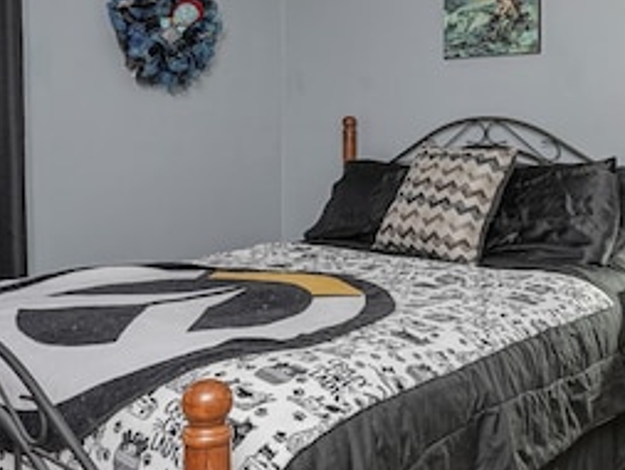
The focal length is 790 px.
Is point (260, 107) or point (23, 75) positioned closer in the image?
point (23, 75)

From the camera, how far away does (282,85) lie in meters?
4.46

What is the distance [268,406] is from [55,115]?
237 centimetres

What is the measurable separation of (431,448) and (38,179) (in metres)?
2.31

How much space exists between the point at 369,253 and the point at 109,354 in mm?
1615

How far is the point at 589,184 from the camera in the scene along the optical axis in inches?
118

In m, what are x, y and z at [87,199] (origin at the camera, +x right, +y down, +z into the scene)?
(-0.99, -0.18, 3.65)

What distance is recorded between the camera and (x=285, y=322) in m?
2.03

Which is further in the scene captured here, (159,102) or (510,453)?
(159,102)

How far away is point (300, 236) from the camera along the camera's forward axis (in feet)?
14.9

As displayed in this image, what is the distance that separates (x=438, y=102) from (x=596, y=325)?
163 centimetres

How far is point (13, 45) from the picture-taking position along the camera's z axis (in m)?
3.17

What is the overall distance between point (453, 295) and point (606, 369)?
0.57m

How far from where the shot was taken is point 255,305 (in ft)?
7.23

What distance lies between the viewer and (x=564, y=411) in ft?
7.49

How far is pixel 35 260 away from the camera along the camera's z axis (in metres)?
3.50

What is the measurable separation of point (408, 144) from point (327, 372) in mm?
2427

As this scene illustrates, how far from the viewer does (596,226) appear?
292 cm

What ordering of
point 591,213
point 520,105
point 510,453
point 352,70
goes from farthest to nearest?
1. point 352,70
2. point 520,105
3. point 591,213
4. point 510,453

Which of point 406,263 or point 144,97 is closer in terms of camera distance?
point 406,263

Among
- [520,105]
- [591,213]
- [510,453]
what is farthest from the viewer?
[520,105]

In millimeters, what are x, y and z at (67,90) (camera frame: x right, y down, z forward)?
(-1053, -640, 3517)

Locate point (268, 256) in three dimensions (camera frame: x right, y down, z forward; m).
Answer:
(-0.17, 0.07, 3.25)
